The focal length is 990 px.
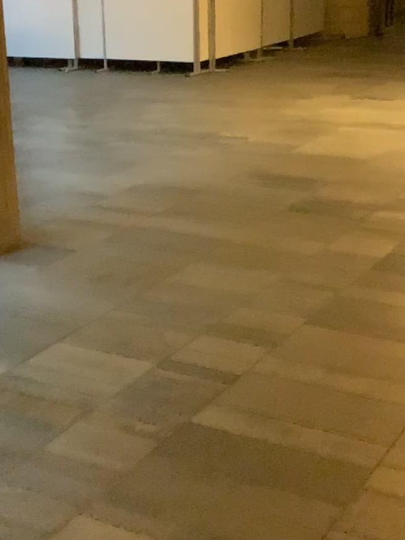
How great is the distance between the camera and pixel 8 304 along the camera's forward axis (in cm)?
414

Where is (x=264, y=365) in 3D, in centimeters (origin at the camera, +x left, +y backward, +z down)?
(-22, -354, 33)

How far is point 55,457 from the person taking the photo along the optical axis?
2937 mm

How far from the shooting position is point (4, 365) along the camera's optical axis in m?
3.58

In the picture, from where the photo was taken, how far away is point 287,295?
165 inches

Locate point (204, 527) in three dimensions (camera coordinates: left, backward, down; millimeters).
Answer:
(-1, -2579, 658)

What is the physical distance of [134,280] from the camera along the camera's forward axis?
4.38 metres

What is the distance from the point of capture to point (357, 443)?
299cm

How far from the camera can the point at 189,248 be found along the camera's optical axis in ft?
15.6

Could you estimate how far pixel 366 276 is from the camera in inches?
172

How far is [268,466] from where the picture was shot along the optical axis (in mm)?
2869
